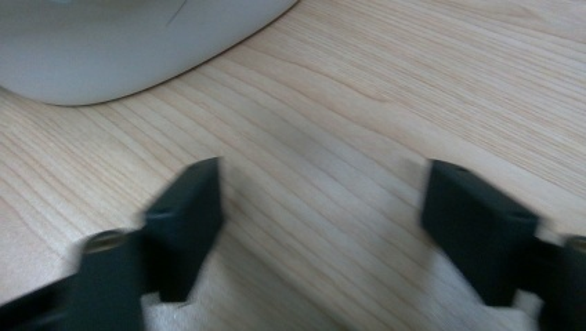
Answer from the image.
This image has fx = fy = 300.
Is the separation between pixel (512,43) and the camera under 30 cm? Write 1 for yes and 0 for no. 1
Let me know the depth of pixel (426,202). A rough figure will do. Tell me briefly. Measured from the camera, pixel (426,202) is 9 cm away.
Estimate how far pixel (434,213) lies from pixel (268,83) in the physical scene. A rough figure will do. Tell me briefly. Going straight from pixel (268,83) to pixel (434,213) covers 9 cm.
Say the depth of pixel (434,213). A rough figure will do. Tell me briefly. Measured from the camera, pixel (434,213) is 8 cm away.
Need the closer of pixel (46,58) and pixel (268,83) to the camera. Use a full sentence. In the depth comparison of pixel (46,58) and pixel (268,83), the closer one is pixel (46,58).
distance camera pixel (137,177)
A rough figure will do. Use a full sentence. In this image, the depth of pixel (137,177) is roughly 11 cm.
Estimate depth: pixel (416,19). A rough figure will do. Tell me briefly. Pixel (416,19) is at a depth of 15 cm.
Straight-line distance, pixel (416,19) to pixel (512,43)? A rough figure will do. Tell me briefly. The distance of pixel (416,19) from pixel (512,43) is about 5 cm.
